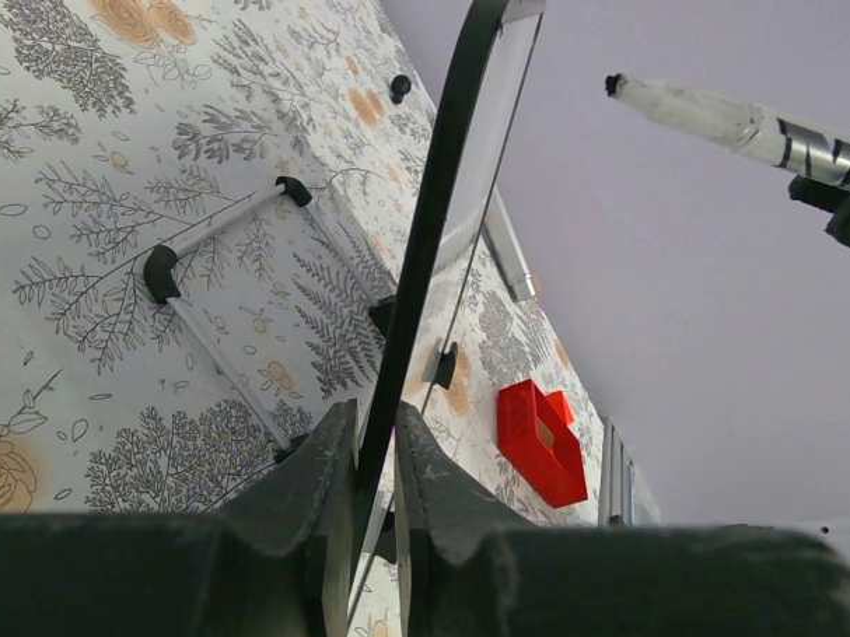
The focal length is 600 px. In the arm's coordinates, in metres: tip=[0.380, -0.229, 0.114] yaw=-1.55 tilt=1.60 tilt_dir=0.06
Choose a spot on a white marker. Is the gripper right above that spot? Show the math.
White marker: at (838, 160)
Spot straight below the gripper: (127, 531)
Gap right in the image ≈ 0.010 m
Gap up in the image ≈ 0.020 m
Image right, in the arm's axes = (cos(yaw), sin(yaw)) = (cos(-1.55), sin(-1.55)) = (0.021, -1.000)
Image up, in the arm's axes = (-sin(yaw), cos(yaw)) = (1.000, 0.021)
Move = gap right * image right + gap up * image up = 0.010 * (0.021, -1.000) + 0.020 * (1.000, 0.021) = (0.020, -0.010) m
Goal = tip + move = (0.380, -0.229) + (0.020, -0.010) = (0.400, -0.239) m
Distance to move = sqrt(0.020^2 + (-0.010)^2) = 0.022 m
Lined up (within 0.02 m)? 0.022 >= 0.02, so no
